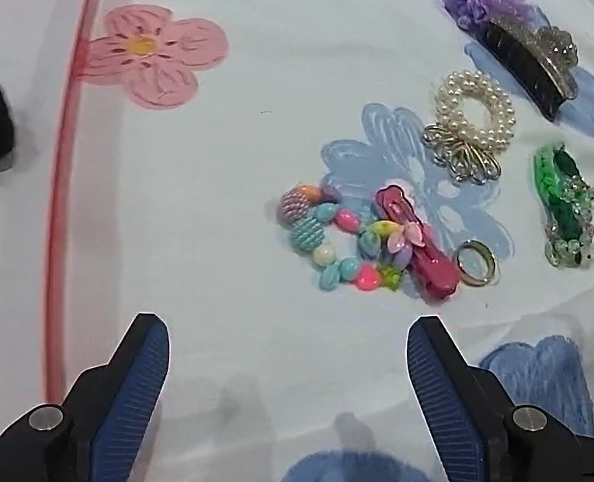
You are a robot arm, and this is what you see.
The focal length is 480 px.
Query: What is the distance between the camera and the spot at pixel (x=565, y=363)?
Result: It's roughly 7.6 in from the lens.
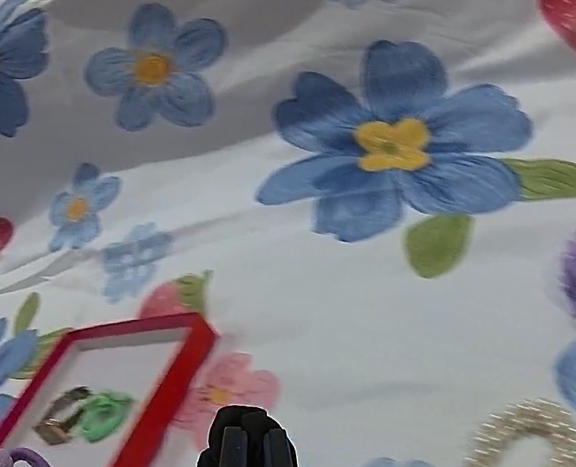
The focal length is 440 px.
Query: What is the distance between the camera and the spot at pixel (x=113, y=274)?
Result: It's roughly 20.0 in from the lens.
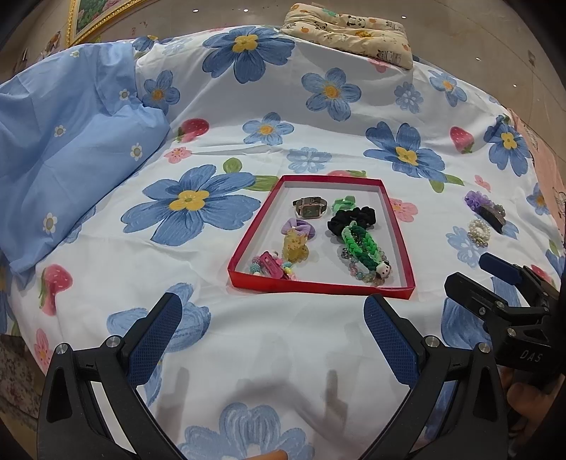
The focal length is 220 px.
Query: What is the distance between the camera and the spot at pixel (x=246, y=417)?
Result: It's roughly 4.5 in from the lens.
